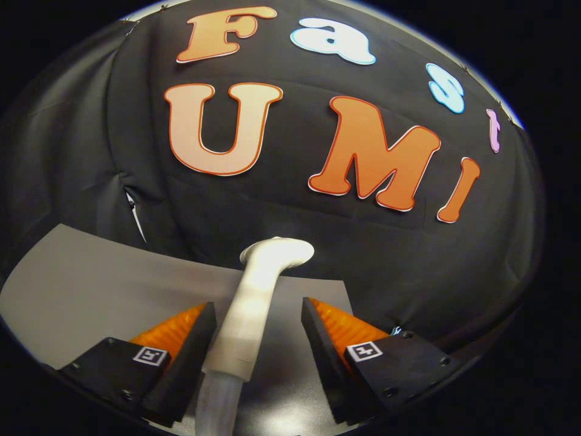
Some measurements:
The picture puts the garment steamer at (253, 308) at a depth of 0.140 m.
From the viewpoint of this photo, point (248, 344) is 0.110 m away.
The distance between the lens and point (200, 274) is 0.207 m.
